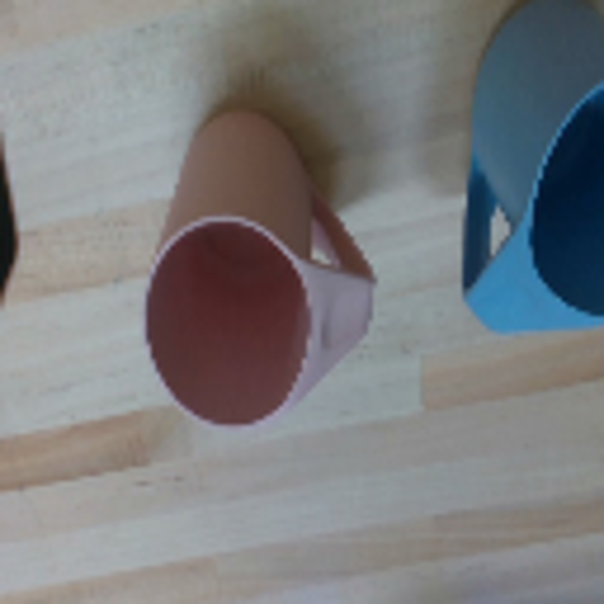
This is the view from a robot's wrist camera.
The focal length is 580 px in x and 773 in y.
Prompt: the depth at the blue cup at pixel column 549, row 176? Roughly is fine.
Response: 32 centimetres

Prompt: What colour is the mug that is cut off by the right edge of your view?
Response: Blue

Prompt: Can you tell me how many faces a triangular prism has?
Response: A triangular prism has five faces.

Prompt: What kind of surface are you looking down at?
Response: A light wooden surface

Prompt: what is distance of the pink mug at pixel column 238, row 294 to the camera
Roughly is fine.
Response: 33 centimetres

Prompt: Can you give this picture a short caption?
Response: Two mugs with angular handles, one pink and one blue, on a pale wooden tabletop.

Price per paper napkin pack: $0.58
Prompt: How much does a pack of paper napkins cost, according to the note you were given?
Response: A pack of paper napkins costs $0.58.

